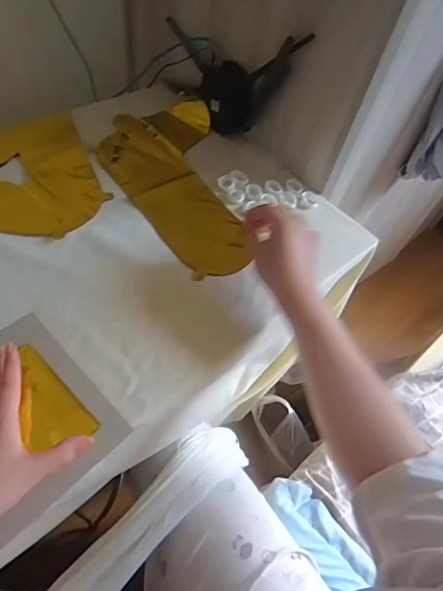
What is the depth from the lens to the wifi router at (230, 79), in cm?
67.4
